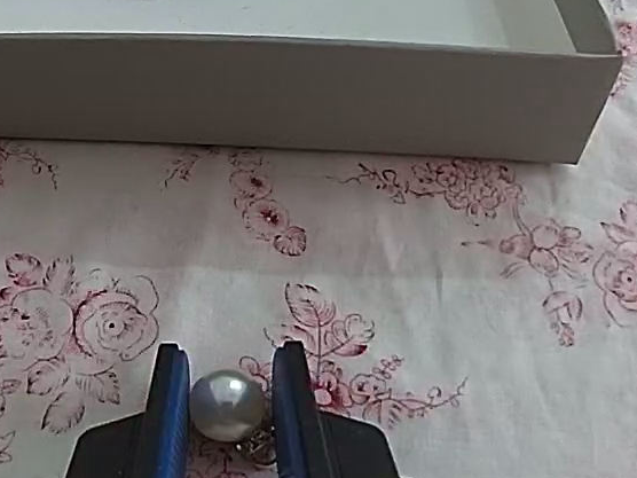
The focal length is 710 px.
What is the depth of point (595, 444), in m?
0.117
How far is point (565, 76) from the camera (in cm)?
13.8
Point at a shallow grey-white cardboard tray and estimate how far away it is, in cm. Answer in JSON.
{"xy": [394, 79], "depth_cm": 14.2}
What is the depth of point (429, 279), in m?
0.143
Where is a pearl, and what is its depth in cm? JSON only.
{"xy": [229, 406], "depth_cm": 11.7}
